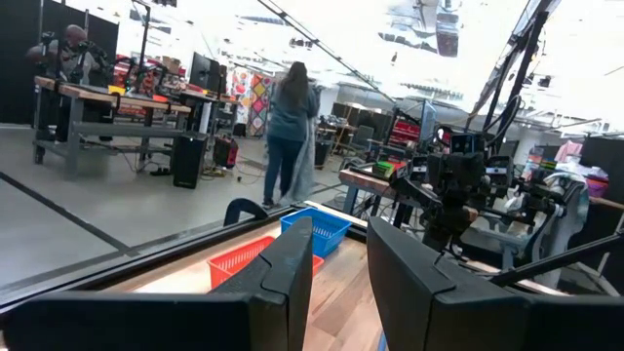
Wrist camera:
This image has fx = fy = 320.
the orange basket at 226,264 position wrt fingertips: 13.7 cm left / 21.7 cm down / 28.8 cm forward
